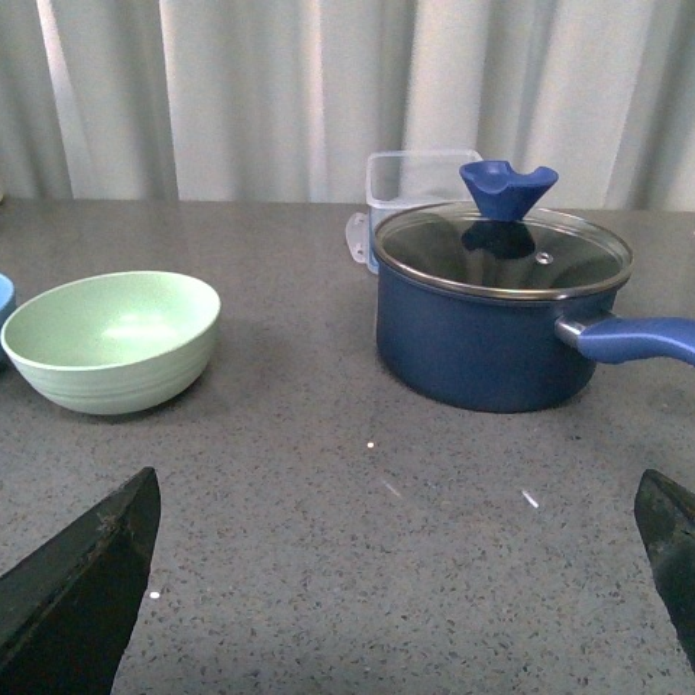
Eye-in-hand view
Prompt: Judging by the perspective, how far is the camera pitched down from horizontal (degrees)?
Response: About 30°

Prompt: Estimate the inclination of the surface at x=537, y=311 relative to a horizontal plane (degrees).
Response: About 86°

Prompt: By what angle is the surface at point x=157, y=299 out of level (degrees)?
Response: About 78°

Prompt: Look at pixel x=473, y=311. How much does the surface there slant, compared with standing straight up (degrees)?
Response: About 4°

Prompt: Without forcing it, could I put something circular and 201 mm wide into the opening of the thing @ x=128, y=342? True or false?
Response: False

